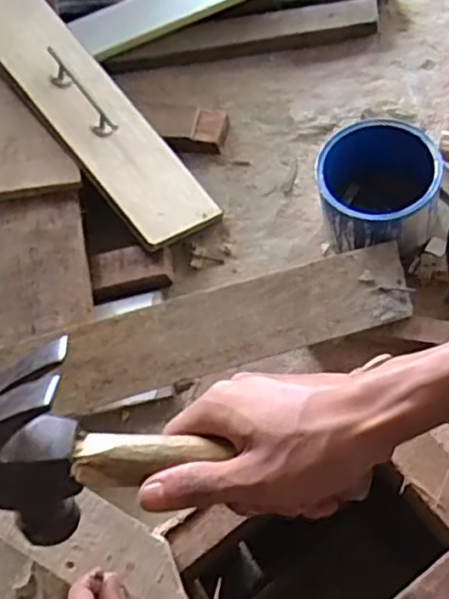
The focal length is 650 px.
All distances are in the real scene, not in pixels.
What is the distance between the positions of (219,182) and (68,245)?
0.24m

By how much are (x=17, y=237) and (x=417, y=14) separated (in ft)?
2.35

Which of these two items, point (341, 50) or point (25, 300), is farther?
point (341, 50)

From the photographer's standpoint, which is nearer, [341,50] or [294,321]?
[294,321]

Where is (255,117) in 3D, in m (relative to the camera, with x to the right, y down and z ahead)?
(0.052, -0.282, 1.029)

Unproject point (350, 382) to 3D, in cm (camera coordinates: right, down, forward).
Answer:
(6.0, 3.9, 30.2)

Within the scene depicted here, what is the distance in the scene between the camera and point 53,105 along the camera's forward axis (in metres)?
0.95

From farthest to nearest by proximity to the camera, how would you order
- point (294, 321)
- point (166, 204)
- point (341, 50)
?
point (341, 50) > point (166, 204) > point (294, 321)

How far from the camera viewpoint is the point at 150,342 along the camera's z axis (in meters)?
0.79

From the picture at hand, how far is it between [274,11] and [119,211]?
0.43m

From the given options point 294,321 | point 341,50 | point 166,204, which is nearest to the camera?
point 294,321

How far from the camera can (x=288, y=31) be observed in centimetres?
104.5

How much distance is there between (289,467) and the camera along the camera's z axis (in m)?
0.29

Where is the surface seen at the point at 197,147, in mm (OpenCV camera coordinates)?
(-35, -224, 995)

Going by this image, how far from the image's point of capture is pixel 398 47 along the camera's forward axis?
103.5cm

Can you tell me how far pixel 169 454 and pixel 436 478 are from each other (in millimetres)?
253

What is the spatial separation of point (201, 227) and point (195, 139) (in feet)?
0.49

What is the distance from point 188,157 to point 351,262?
1.101 feet

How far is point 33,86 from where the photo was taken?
0.96 metres

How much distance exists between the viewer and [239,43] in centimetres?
106.0

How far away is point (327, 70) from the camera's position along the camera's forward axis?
1.05 meters

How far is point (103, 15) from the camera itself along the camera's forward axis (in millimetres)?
1142
